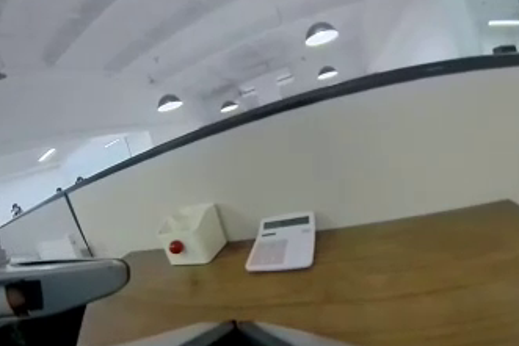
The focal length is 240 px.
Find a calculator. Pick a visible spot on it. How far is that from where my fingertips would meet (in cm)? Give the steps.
Where the fingertips would meet: pixel (226, 313), depth ≈ 10.7 cm
Calculator: pixel (283, 241), depth ≈ 43.6 cm
Ahead = object depth - fingertip depth = 43.6 - 10.7 = 32.9 cm
Right of the fingertips ≈ 8.6 cm
Down from the fingertips ≈ 2.1 cm
Distance = √(ahead² + right² + down²) = √(32.9² + 8.6² + 2.1²) = 34.1 cm
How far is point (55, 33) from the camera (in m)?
2.69
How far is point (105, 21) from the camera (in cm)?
290.1
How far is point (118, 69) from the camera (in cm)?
402.0
